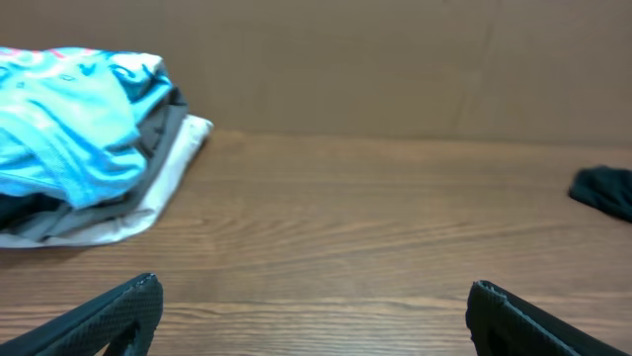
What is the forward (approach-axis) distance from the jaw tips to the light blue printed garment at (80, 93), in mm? 254 mm.
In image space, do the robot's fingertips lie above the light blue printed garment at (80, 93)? No.
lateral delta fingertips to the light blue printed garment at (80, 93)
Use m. Left: 0.239 m.
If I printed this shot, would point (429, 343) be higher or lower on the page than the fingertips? Lower.
